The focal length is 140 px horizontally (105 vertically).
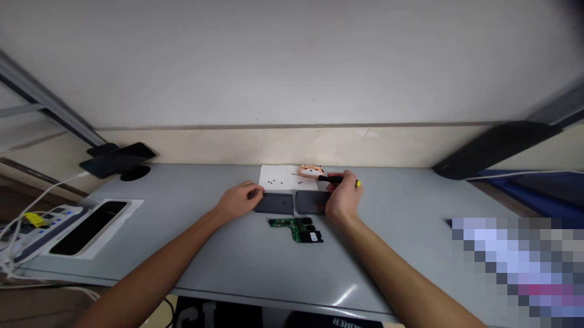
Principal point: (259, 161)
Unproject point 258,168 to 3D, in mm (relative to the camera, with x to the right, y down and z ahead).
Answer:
(-5, 33, 479)

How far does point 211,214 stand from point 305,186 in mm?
264

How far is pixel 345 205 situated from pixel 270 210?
0.542ft

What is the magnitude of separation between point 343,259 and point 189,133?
512 mm

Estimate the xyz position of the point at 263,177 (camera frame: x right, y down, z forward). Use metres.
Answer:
(0.012, 0.068, 0.442)

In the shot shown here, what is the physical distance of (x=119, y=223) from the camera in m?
0.351

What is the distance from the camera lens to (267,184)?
417mm

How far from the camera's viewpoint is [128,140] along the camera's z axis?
1.486 feet

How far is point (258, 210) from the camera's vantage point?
34.9 centimetres

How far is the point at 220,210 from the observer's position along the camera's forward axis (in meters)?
0.316

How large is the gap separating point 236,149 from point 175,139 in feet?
0.629

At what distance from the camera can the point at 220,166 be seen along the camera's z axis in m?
0.510

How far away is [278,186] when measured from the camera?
0.409 metres

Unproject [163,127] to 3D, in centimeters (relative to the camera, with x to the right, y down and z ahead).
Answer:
(-27.5, -12.6, 41.0)

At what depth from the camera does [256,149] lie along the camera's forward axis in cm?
42.9

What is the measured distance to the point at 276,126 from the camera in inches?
14.80

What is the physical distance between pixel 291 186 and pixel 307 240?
16.8cm
